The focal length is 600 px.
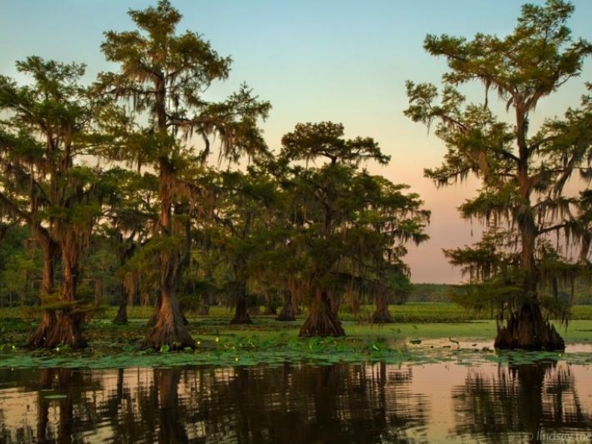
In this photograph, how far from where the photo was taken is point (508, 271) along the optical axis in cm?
2149

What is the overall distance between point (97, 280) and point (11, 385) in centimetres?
1088

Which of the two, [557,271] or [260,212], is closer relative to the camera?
[557,271]

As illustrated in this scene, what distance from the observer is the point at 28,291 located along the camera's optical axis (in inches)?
2281

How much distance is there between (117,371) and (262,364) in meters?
3.85

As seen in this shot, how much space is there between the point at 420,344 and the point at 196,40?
14.2 metres

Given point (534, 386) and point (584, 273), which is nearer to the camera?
point (534, 386)

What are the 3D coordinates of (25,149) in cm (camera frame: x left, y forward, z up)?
(1009, 2229, 270)

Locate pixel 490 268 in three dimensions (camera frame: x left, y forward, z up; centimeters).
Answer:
(-706, 2192, -169)

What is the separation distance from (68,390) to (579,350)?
1595 centimetres

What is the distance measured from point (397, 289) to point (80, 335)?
79.8 ft

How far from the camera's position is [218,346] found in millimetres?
22335

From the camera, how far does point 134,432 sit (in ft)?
27.5

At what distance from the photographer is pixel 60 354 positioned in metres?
19.6

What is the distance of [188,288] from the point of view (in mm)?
39992

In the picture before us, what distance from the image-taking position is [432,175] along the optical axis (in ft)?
76.9

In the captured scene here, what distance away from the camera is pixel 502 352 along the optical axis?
1944cm

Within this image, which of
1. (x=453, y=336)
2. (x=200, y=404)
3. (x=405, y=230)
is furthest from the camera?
(x=405, y=230)

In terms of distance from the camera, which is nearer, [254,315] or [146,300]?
[146,300]

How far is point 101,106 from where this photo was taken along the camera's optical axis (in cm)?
2286

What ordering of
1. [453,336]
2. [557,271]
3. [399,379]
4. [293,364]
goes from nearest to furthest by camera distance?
[399,379] → [293,364] → [557,271] → [453,336]

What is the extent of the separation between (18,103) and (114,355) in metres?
10.6

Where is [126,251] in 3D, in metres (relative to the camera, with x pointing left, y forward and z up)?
(10.39, 36.82, -1.83)
